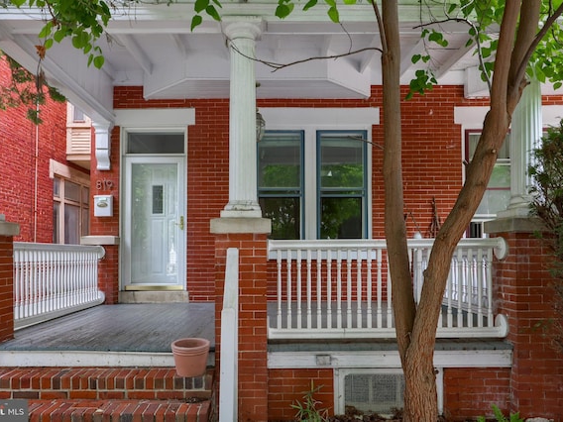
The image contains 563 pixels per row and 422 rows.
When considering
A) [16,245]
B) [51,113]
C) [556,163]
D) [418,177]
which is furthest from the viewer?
[51,113]

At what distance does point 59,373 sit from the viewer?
3387mm

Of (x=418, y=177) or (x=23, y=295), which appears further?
(x=418, y=177)

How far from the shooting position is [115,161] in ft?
20.5

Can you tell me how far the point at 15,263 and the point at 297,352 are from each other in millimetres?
2900

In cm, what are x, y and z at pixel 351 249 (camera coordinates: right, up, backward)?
(62, -34, -374)

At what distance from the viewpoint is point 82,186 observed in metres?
11.4

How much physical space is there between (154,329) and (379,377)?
2.25 metres

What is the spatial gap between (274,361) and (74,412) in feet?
5.10

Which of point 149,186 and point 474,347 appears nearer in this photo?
point 474,347

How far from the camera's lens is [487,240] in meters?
3.79

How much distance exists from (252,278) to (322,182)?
3.13 meters

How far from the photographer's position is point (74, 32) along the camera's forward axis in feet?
8.12

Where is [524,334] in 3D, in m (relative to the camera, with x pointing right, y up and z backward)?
(2.05, -1.04, -3.55)

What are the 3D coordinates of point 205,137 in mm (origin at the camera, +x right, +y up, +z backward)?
(-1144, 1113, -6276)

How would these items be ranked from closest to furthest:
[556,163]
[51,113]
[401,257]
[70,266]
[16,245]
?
1. [401,257]
2. [556,163]
3. [16,245]
4. [70,266]
5. [51,113]

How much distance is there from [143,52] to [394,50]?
438 cm

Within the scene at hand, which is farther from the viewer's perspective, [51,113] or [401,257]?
[51,113]

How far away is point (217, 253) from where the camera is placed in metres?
3.49

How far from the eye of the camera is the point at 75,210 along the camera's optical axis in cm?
1124

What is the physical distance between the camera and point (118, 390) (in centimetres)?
332

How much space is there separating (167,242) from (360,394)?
384cm

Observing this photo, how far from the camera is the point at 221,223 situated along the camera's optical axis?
344 centimetres
